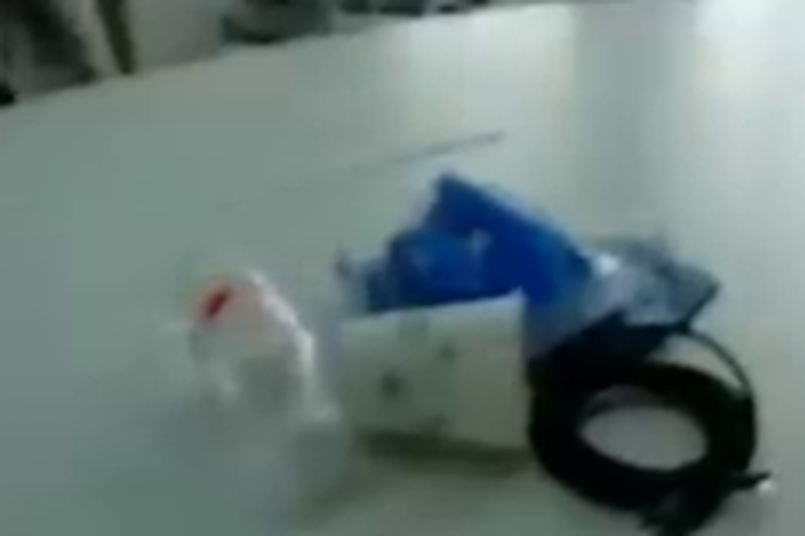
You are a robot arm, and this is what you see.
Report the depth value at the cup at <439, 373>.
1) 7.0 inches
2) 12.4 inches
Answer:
2
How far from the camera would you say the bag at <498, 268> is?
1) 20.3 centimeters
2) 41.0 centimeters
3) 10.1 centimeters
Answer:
2
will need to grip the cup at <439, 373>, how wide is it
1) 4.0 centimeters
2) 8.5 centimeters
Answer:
2
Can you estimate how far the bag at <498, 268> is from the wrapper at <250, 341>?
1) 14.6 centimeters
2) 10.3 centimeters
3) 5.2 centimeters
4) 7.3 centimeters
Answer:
1
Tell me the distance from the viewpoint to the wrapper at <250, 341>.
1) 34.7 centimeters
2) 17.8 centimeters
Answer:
1
